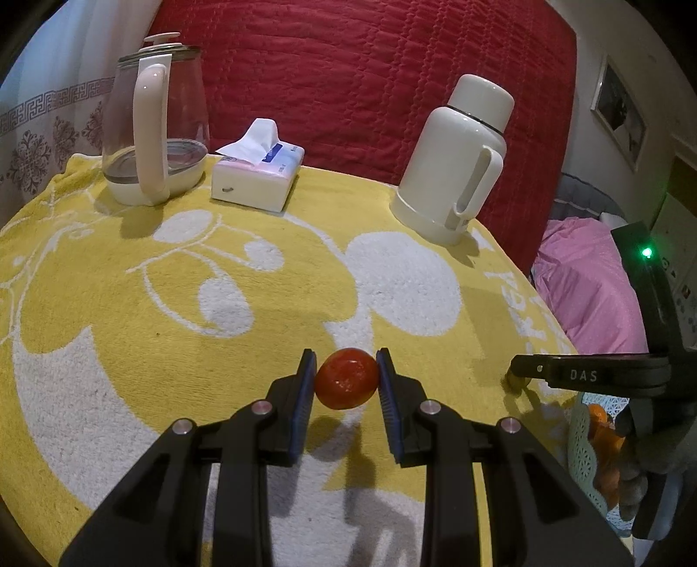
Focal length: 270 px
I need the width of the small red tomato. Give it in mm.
Roughly 25mm.
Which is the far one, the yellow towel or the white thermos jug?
The white thermos jug, I'd say.
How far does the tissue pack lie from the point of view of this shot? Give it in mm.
I'd say 272mm.
